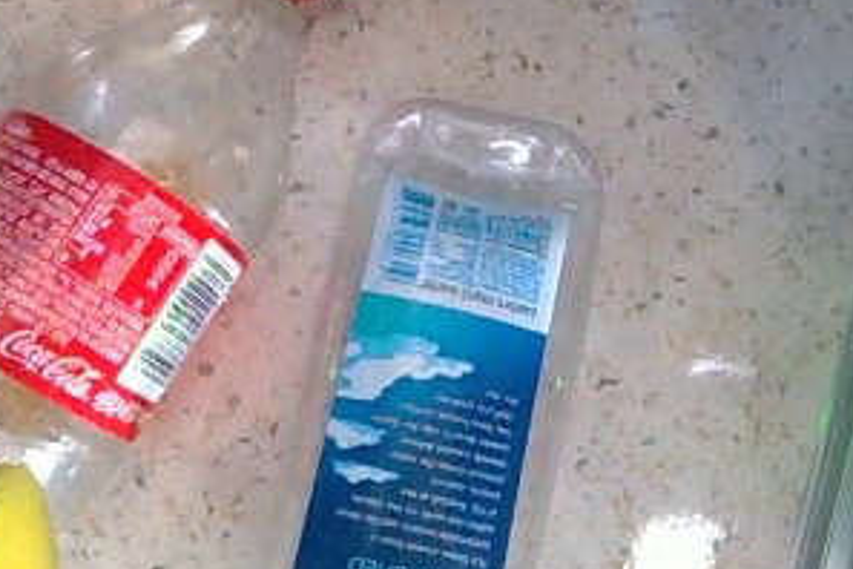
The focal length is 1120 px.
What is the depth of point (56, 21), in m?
0.291
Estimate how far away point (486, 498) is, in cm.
22.2
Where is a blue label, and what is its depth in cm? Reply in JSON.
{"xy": [415, 495], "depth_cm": 22.0}
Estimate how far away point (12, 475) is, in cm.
8.7
